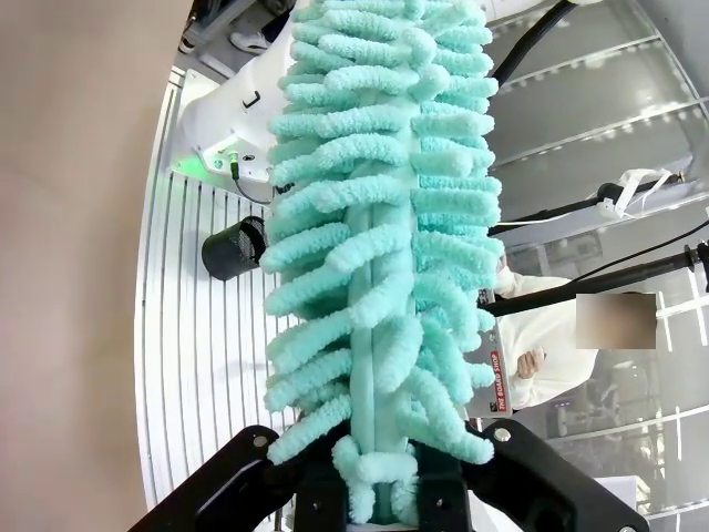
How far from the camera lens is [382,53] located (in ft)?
0.361

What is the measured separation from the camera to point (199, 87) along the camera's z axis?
680 millimetres

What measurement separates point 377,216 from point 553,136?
280.4cm

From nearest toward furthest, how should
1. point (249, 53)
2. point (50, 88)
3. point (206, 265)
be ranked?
point (50, 88)
point (206, 265)
point (249, 53)

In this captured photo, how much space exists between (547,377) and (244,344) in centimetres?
117.8

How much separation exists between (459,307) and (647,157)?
278.6 centimetres

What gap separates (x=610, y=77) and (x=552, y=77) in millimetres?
437

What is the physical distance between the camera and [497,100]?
259.6cm

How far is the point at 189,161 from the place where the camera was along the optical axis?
0.636 meters

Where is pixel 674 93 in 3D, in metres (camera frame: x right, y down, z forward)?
(2.140, -1.196, 1.877)

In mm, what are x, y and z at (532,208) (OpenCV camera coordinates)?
(1198, -427, 2515)

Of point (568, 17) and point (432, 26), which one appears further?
point (568, 17)

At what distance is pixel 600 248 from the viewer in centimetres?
223.5

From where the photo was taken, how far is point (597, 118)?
221.6cm

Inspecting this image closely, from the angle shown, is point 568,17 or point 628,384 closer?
point 628,384

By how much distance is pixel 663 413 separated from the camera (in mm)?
1832

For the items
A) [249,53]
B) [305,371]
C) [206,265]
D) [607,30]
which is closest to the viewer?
[305,371]

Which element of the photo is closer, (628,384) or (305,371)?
(305,371)

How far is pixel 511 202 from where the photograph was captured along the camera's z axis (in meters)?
2.594

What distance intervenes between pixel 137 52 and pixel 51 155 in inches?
8.25

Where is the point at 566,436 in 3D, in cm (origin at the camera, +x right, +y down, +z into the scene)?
(135.6, 105.0, 217.9)

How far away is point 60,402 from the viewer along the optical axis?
282 mm

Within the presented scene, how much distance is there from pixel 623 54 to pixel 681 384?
7.256ft
